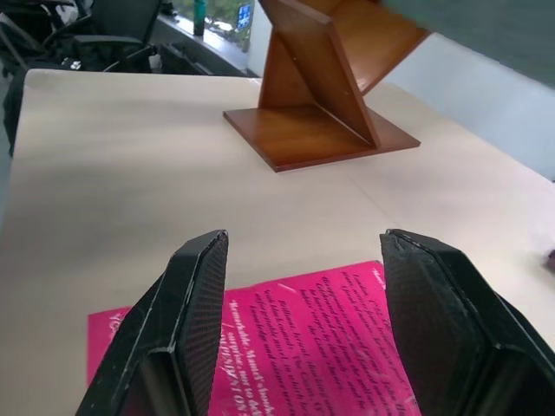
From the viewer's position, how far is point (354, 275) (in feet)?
0.827

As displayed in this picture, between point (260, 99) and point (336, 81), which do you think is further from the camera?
point (260, 99)

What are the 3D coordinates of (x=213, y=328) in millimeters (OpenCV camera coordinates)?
(-13, 27, 75)

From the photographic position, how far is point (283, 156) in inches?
16.93

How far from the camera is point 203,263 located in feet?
0.241

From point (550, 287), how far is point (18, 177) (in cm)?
53.1

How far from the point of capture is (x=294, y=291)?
0.228m

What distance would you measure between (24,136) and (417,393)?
0.461 meters

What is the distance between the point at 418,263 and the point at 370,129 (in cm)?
39.6

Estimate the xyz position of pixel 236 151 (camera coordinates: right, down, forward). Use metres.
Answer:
(-0.047, -0.072, 0.435)

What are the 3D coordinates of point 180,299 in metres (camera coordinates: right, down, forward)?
(-0.017, 0.017, 0.065)

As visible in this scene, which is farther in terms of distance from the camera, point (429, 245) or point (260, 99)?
point (260, 99)

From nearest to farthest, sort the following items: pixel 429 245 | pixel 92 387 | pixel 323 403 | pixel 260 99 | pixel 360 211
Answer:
pixel 92 387
pixel 429 245
pixel 323 403
pixel 360 211
pixel 260 99

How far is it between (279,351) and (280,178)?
0.243 metres

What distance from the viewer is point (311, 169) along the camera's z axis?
0.431 m

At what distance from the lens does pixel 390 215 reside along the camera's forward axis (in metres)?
0.381

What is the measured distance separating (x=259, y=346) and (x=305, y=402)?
37 mm

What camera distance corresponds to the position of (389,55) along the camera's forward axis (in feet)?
1.432

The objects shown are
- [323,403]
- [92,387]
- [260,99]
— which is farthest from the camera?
[260,99]

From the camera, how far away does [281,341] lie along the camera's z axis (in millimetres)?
194

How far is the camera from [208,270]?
0.246 ft

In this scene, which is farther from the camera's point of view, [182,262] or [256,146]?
[256,146]

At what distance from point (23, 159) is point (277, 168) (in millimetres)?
272
